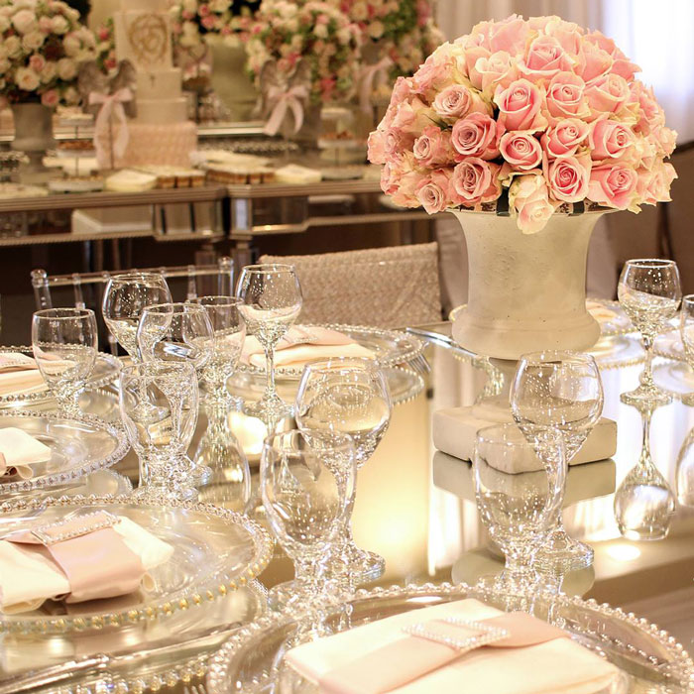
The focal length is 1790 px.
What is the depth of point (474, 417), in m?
2.37
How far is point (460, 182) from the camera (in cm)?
226.2
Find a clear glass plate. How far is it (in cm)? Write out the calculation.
Pixel: (369, 339)
Edges: (238, 367), (420, 341)
Apparent size = sqrt((420 - 238)^2 + (367 - 341)^2) = 184 px
Real size: about 30.1 cm
Distance from the camera = focal length * real size / apparent size = 1790 * 30.1 / 184 = 292.8 cm
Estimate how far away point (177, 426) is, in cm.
221.3
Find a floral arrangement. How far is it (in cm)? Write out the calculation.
Pixel: (523, 125)
Edges: (372, 134), (672, 131)
Apparent size = sqrt((672 - 372)^2 + (134 - 131)^2) = 300 px
Real size: about 37.9 cm
Distance from the camera = focal length * real size / apparent size = 1790 * 37.9 / 300 = 226.1 cm
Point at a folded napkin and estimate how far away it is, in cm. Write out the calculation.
Pixel: (304, 347)
Edges: (241, 351), (371, 350)
Apparent size = sqrt((371 - 241)^2 + (351 - 350)^2) = 130 px
Real size: about 20.3 cm
Distance from the camera = focal length * real size / apparent size = 1790 * 20.3 / 130 = 279.5 cm
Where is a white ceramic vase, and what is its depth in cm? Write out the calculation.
Pixel: (524, 286)
Edges: (509, 357), (554, 214)
Apparent size = sqrt((554 - 509)^2 + (357 - 214)^2) = 150 px
Real size: about 20.0 cm
Distance from the camera = focal length * real size / apparent size = 1790 * 20.0 / 150 = 238.7 cm
